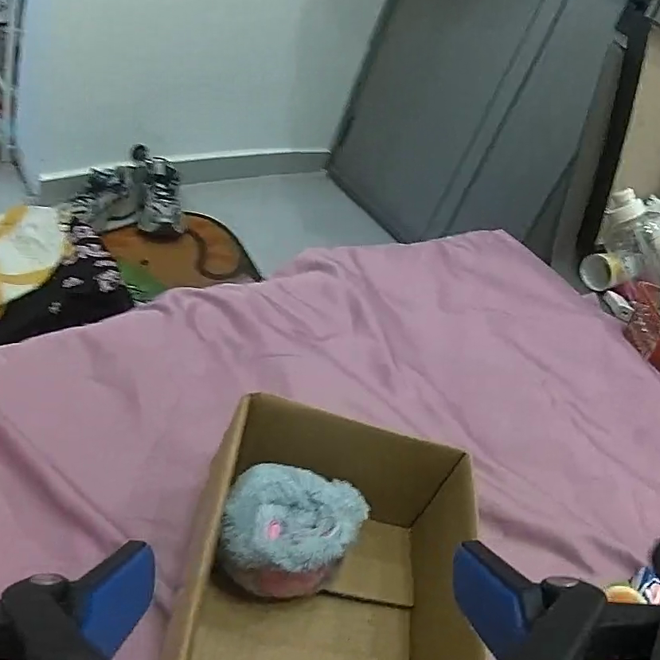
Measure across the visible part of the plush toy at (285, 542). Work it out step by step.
Real span ~ 8.1 cm
Edge pixels: (268, 597), (309, 470)
Apparent span = sqrt((309 - 268)**2 + (597 - 470)**2) = 133 px
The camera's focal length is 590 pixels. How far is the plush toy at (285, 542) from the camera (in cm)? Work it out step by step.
Depth = focal length * real span / apparent span = 590 * 8.1 / 133 = 35.9 cm
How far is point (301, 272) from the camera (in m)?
0.63
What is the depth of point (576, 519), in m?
0.47
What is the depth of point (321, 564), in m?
0.33
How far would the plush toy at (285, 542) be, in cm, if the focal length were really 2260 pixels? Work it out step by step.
Depth = focal length * real span / apparent span = 2260 * 8.1 / 133 = 137.6 cm
